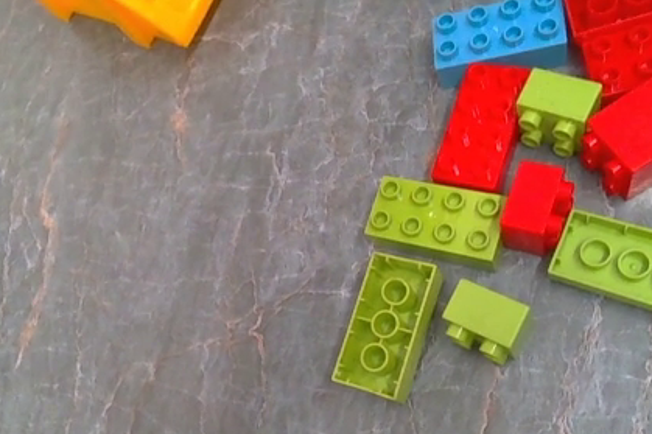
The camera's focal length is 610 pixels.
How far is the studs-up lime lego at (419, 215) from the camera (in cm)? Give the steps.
True span ~ 6.2 cm
Opposite edges: (372, 205), (498, 233)
Span in the image = sqrt((498 - 372)**2 + (233 - 205)**2) = 129 px
Depth = focal length * true span / span in the image = 610 * 6.2 / 129 = 29.3 cm
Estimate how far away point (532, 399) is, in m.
0.269
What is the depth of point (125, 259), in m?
0.375
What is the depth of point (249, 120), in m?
0.369
